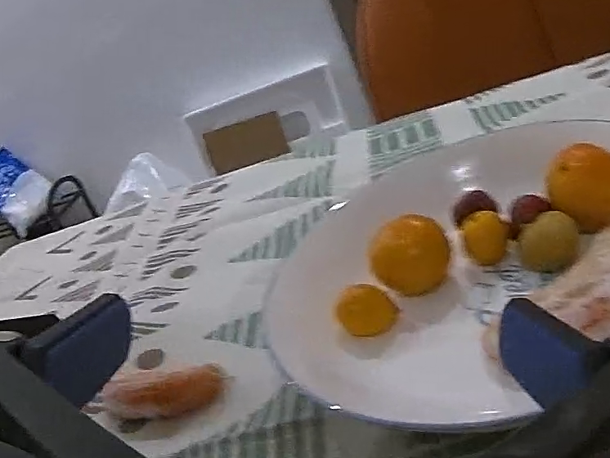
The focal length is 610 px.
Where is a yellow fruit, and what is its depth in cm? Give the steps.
Pixel: (410, 249)
Edges: (409, 214), (409, 295)
Size in pixels = 295 − 214 = 81 px
Actual size ≈ 3.8 cm
Depth = focal length × actual size ÷ size in pixels = 610 × 3.8 ÷ 81 = 28.6 cm
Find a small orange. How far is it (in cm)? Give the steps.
Pixel: (365, 307)
Edges: (343, 289), (384, 330)
Size in pixels = √((384 − 343)² + (330 − 289)²) = 58 px
Actual size ≈ 2.6 cm
Depth = focal length × actual size ÷ size in pixels = 610 × 2.6 ÷ 58 = 27.3 cm
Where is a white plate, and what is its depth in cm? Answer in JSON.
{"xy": [428, 378], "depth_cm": 23.3}
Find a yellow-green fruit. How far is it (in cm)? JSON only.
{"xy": [550, 241], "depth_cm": 25.2}
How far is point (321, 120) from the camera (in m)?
1.78
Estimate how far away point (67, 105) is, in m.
1.89
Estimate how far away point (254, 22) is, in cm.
172.5
